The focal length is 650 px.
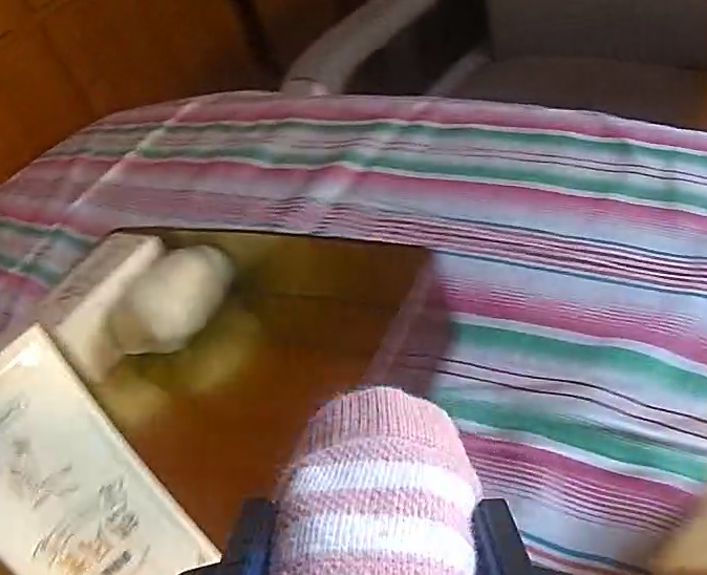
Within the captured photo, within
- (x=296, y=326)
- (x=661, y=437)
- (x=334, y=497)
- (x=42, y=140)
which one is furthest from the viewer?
(x=42, y=140)

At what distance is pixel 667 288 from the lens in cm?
30.7

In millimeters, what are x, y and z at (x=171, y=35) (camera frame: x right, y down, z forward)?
(-324, -453, 1060)

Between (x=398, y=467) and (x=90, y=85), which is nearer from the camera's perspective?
(x=398, y=467)

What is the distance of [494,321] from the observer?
1.084 ft

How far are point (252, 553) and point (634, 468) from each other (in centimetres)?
20.2

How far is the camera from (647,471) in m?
0.24

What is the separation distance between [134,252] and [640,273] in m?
0.32

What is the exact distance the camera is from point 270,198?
19.72 inches

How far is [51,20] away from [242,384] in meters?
0.83

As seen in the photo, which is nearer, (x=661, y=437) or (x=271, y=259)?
(x=661, y=437)

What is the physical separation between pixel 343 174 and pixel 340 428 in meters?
0.39

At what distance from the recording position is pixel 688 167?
0.37 meters

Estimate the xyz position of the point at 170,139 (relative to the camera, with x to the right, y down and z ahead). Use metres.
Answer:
(-0.200, -0.164, 0.674)

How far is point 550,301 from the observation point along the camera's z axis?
329 millimetres

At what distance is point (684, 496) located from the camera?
0.737ft

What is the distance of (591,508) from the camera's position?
0.776ft

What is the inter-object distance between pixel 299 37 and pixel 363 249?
1.05m

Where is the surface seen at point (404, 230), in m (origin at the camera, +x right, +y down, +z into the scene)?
(0.033, -0.037, 0.414)

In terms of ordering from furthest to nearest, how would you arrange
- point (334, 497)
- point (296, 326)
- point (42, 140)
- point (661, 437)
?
point (42, 140)
point (296, 326)
point (661, 437)
point (334, 497)

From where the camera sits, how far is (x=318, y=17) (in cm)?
127.5

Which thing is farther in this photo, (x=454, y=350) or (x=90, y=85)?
(x=90, y=85)

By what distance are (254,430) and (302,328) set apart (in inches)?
2.80
